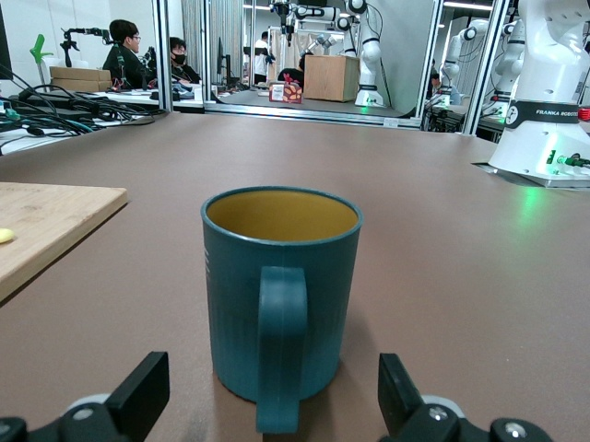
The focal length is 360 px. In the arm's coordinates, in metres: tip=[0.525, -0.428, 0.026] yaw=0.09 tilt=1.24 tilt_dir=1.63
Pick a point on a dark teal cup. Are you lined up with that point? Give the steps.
Dark teal cup: at (281, 243)
Spot straight below the gripper: (275, 359)
Offset right in the image ≈ 0.001 m
Offset up in the image ≈ 0.005 m
Image right, in the arm's axes = (cos(yaw), sin(yaw)) = (cos(0.09), sin(0.09)) = (0.996, 0.090)
Image up, in the arm's axes = (-sin(yaw), cos(yaw)) = (-0.090, 0.996)
Move = offset right * image right + offset up * image up = 0.001 * (0.996, 0.090) + 0.005 * (-0.090, 0.996) = (0.001, 0.005) m
Goal = tip + move = (0.525, -0.428) + (0.001, 0.005) = (0.526, -0.423) m
Length of the move = sqrt(0.001^2 + 0.005^2) = 0.005 m
Lined up (within 0.02 m)? 0.005 < 0.02, so yes
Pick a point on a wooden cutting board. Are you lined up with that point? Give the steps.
Wooden cutting board: at (48, 216)
Spot straight below the gripper: (275, 359)
Offset right in the image ≈ -0.225 m
Offset up in the image ≈ 0.189 m
Image right, in the arm's axes = (cos(yaw), sin(yaw)) = (cos(0.09), sin(0.09)) = (0.996, 0.090)
Image up, in the arm's axes = (-sin(yaw), cos(yaw)) = (-0.090, 0.996)
Move = offset right * image right + offset up * image up = -0.225 * (0.996, 0.090) + 0.189 * (-0.090, 0.996) = (-0.241, 0.168) m
Goal = tip + move = (0.525, -0.428) + (-0.241, 0.168) = (0.284, -0.260) m
Length of the move = sqrt((-0.241)^2 + 0.168^2) = 0.294 m
Lined up (within 0.02 m)? 0.294 >= 0.02, so no
